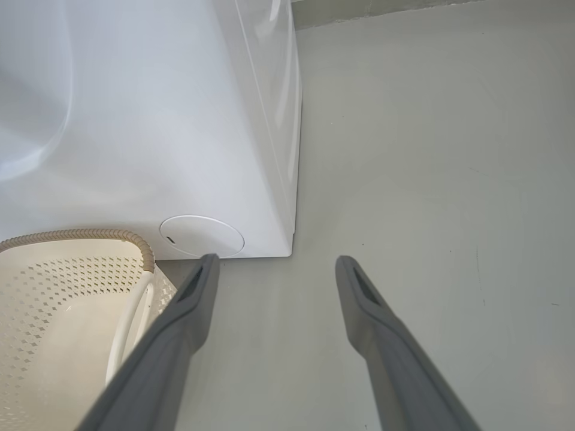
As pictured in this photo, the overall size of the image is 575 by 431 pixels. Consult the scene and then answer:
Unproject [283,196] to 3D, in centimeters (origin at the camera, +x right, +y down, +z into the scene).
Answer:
(-0.5, -2.1, 33.3)

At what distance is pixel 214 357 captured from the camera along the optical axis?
0.357 m

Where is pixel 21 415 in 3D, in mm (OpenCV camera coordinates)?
(-352, 266, 346)

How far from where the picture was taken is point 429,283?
365mm

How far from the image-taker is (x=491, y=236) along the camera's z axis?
0.385 m

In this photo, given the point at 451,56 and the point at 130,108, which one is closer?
the point at 130,108

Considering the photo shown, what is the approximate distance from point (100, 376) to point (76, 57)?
1.290 ft

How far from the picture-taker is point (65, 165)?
0.263 meters

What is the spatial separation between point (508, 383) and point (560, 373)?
0.170ft

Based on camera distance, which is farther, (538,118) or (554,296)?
(538,118)

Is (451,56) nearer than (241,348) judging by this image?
No

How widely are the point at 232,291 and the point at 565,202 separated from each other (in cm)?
46.0

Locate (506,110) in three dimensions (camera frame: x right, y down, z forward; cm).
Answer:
(37.0, -17.8, 50.6)

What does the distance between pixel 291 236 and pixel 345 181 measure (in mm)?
151

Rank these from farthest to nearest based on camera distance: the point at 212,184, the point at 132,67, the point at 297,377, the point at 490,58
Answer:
the point at 490,58 → the point at 297,377 → the point at 212,184 → the point at 132,67

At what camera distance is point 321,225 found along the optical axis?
1.435 ft

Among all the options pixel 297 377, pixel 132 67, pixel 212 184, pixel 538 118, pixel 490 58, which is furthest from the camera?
pixel 490 58

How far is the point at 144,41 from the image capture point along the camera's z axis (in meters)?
0.169

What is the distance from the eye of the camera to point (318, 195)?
18.53 inches

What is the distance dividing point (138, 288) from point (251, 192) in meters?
0.138

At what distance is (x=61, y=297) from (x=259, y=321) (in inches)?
12.64

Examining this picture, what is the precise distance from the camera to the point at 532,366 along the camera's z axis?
0.978ft

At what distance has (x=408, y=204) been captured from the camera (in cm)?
43.5
